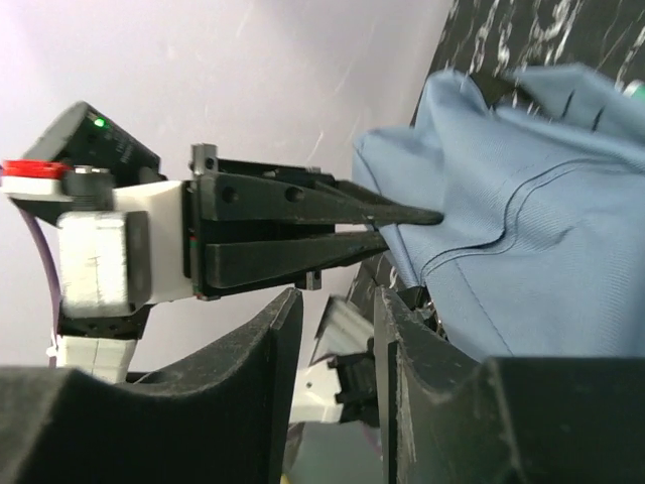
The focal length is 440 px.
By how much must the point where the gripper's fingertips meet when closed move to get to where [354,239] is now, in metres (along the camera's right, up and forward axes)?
(0.013, 0.020, 0.084)

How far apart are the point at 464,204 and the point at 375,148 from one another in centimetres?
9.8

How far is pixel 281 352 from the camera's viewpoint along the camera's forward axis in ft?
0.39

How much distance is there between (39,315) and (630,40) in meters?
0.87

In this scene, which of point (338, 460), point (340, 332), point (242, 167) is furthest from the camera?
point (340, 332)

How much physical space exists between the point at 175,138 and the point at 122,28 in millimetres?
161

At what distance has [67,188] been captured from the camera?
17.8 cm

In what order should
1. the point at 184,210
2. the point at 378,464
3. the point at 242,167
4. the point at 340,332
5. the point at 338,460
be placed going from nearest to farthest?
the point at 184,210, the point at 242,167, the point at 378,464, the point at 338,460, the point at 340,332

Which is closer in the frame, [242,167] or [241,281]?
[241,281]

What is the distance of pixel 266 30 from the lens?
713 millimetres

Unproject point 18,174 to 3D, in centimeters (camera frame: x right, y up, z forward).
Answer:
(-11.6, 2.6, 17.6)

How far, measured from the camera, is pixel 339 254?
0.23 metres

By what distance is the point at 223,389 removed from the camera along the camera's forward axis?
0.226 feet

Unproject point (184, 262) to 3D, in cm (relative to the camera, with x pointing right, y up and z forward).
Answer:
(-6.7, -1.0, 22.2)

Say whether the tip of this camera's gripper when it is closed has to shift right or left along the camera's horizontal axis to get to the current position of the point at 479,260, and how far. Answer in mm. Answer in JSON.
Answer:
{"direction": "right", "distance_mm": 66}

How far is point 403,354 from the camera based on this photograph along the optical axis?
8.5 cm

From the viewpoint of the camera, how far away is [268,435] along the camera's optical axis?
4.02 inches

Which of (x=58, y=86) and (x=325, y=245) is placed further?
(x=58, y=86)

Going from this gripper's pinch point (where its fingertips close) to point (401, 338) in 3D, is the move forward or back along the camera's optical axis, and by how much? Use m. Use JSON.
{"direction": "back", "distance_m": 0.055}

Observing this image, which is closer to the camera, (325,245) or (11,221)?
(325,245)

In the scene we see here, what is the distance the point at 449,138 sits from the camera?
0.23 meters

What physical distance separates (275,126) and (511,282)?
25.05 inches

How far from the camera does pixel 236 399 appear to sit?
0.08 metres

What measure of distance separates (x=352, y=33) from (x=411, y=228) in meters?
0.66

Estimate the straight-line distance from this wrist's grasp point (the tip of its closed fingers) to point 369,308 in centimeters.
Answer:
64.9

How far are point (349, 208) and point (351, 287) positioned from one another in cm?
63.4

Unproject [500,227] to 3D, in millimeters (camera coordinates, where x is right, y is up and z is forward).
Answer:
(80, 7, 191)
